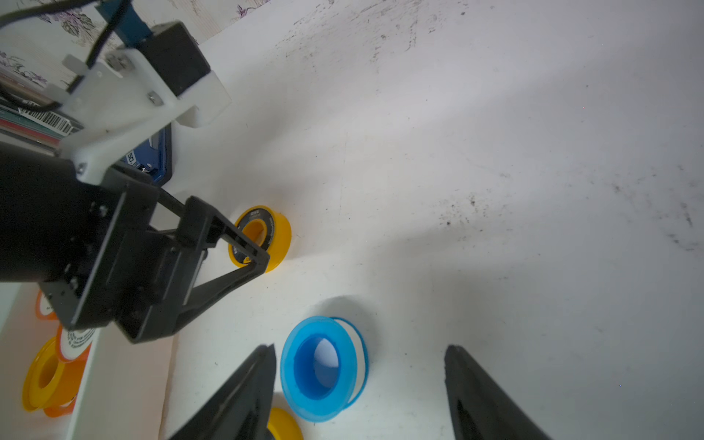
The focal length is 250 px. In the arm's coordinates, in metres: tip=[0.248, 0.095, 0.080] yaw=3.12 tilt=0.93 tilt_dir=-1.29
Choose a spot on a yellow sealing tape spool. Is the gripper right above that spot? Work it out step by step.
Yellow sealing tape spool: pixel (279, 419)
Going straight down, the gripper lands at: (399, 348)
Offset right in the picture ≈ -0.081 m
Offset up in the picture ≈ -0.041 m
Picture right, in the arm's axes = (cos(yaw), sin(yaw)) = (cos(3.12), sin(3.12)) = (-1.000, 0.022)
Picture up, in the arm's axes = (-sin(yaw), cos(yaw)) = (-0.022, -1.000)
Move = offset right * picture right + offset up * picture up = -0.081 * (-1.000, 0.022) + (-0.041) * (-0.022, -1.000) = (0.082, 0.039) m
Goal = tip + move = (0.248, 0.095) + (0.082, 0.039) = (0.330, 0.134) m
Distance to move = sqrt(0.082^2 + 0.039^2) = 0.091 m
Lined up (within 0.02 m)? 0.091 >= 0.02, so no
